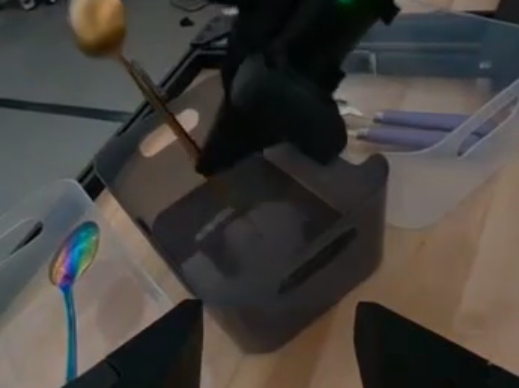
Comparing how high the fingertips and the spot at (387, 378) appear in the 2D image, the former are higher.
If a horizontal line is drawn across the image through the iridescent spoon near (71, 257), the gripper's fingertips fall below it.
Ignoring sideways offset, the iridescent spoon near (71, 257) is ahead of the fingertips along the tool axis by 24.6 centimetres.
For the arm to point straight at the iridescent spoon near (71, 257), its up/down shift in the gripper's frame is 8.1 centimetres down.
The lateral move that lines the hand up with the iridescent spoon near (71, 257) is 14.1 centimetres to the left.
